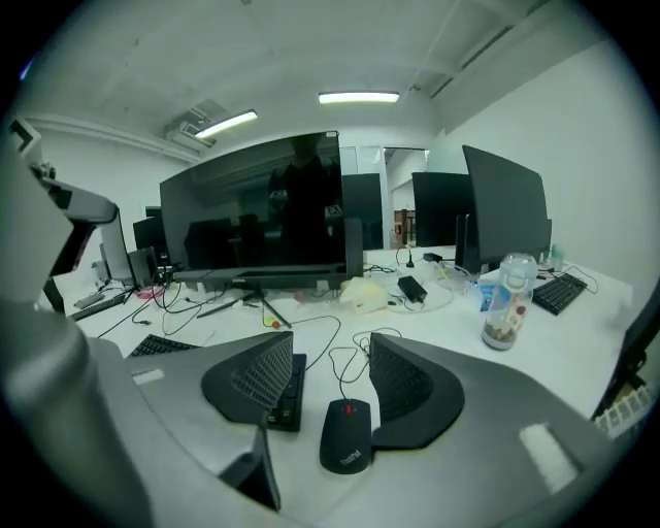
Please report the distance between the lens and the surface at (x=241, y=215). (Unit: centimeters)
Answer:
Roughly 35.9 centimeters from the viewpoint.
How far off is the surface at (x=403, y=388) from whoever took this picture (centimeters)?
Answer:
It's roughly 6.7 centimeters from the lens.
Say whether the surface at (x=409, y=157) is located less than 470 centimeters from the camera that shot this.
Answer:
yes
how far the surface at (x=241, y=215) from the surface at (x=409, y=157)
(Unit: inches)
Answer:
129.6 inches or so.
